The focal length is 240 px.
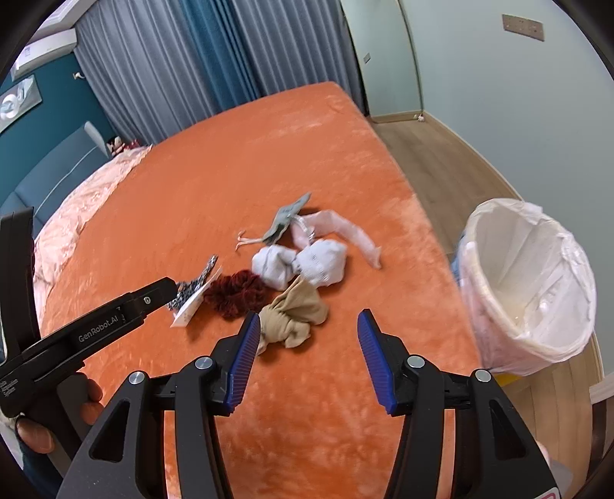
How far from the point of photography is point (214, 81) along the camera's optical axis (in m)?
1.41

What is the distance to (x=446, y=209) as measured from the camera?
0.96m

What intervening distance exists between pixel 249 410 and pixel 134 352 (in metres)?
0.24

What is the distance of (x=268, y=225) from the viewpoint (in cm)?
40.7

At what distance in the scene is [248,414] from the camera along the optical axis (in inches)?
8.44

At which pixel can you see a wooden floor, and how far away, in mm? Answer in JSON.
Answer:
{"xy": [433, 161], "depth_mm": 1204}

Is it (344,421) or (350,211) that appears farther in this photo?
(350,211)

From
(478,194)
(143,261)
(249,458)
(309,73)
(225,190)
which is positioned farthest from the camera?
(309,73)

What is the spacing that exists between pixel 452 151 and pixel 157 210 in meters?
1.62

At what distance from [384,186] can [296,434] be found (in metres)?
0.40

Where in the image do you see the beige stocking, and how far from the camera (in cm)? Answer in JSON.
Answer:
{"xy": [293, 313], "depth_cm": 25.3}

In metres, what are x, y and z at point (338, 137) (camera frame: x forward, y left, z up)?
(0.566, -0.077, 0.315)

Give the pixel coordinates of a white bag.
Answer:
[526,284]

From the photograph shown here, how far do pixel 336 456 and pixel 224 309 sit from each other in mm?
224

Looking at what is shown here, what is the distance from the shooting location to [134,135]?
5.488ft

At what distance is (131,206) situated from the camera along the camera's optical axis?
2.404ft

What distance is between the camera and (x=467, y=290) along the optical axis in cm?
24.3

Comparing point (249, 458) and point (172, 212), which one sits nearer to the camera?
point (249, 458)

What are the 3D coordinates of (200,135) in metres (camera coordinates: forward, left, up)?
(1.029, 0.561, 0.634)

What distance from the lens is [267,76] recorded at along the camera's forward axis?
145.9cm
